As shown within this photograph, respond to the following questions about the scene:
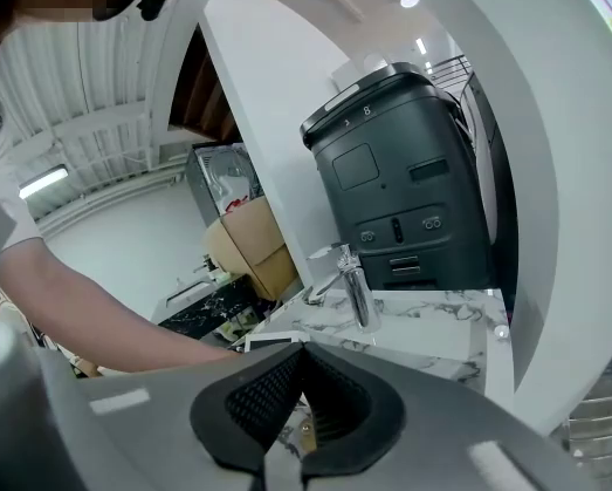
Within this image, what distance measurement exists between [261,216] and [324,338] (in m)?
0.635

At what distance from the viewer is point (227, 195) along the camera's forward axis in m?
1.530

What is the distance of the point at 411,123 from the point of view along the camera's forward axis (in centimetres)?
42.4

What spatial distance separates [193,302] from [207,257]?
0.533m

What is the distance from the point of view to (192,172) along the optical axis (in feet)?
5.073

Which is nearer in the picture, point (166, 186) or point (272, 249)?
point (272, 249)

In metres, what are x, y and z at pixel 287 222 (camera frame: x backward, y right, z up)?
(-0.804, -0.085, 0.108)

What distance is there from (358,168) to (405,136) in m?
0.182

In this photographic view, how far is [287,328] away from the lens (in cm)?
41.5

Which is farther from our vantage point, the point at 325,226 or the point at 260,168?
the point at 325,226

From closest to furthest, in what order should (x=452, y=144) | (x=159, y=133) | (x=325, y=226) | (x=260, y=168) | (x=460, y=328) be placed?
(x=460, y=328)
(x=452, y=144)
(x=260, y=168)
(x=325, y=226)
(x=159, y=133)

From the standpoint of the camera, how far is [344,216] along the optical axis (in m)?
0.688

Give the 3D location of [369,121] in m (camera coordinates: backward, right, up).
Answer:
(-0.491, 0.200, 0.400)

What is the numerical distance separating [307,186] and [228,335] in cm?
118.3

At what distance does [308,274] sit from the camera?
2.795 ft

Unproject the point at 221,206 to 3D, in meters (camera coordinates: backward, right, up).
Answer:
(-1.483, -0.748, 0.351)

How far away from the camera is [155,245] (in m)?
2.556

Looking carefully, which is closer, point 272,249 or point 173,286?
point 272,249

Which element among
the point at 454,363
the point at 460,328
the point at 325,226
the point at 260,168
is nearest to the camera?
the point at 454,363

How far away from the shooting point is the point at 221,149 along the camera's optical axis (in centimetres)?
155.5

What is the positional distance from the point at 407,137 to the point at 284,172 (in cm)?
53.9

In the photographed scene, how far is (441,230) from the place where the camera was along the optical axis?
47.2 centimetres

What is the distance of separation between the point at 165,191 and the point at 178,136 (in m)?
1.324
